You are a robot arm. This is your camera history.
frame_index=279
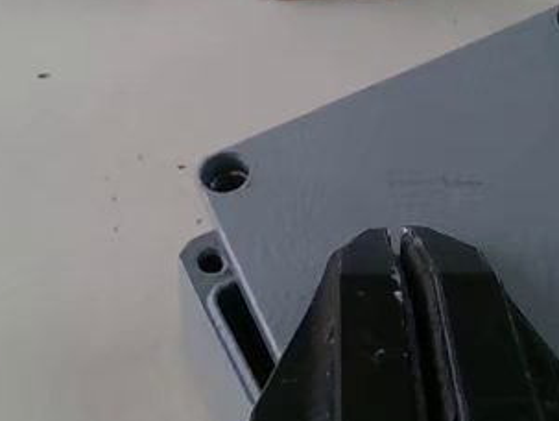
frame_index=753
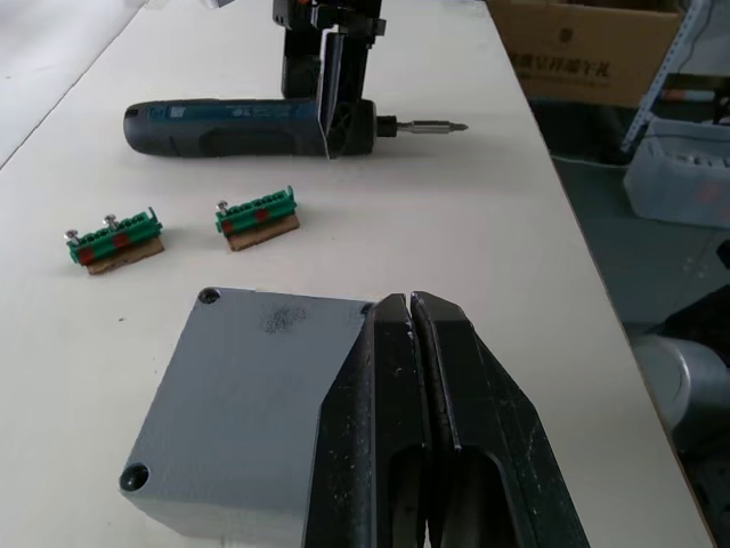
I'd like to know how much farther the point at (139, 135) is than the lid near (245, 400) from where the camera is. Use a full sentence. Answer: Depth-wise, the point at (139, 135) exceeds the lid near (245, 400) by 6.1 inches.
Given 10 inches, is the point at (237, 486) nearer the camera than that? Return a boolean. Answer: true
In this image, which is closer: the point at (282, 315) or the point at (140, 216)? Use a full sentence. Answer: In the depth comparison of the point at (282, 315) and the point at (140, 216), the closer one is the point at (282, 315).
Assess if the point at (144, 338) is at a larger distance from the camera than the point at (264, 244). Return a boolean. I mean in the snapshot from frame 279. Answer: true
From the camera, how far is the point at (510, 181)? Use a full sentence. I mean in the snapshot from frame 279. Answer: The camera is separated from the point at (510, 181) by 4.4 inches.
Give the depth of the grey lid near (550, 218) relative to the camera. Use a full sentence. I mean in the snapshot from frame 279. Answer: The range from the camera to the grey lid near (550, 218) is 4.3 inches.
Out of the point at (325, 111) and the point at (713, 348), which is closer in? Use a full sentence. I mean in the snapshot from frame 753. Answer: When the point at (325, 111) and the point at (713, 348) are compared by distance to the camera, the closer is the point at (325, 111).
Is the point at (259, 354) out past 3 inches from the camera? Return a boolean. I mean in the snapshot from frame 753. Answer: true
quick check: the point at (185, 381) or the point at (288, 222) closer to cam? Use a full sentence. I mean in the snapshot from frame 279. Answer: Of the point at (185, 381) and the point at (288, 222), the camera is closer to the point at (288, 222).
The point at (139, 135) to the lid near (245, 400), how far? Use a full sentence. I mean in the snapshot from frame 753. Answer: The straight-line distance between the point at (139, 135) and the lid near (245, 400) is 9.2 inches.
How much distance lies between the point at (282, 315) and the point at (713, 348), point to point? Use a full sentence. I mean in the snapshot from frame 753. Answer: The point at (282, 315) and the point at (713, 348) are 13.3 inches apart.
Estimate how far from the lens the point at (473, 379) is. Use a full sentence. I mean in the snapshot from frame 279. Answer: Judging by eye, the point at (473, 379) is 2.5 inches from the camera.
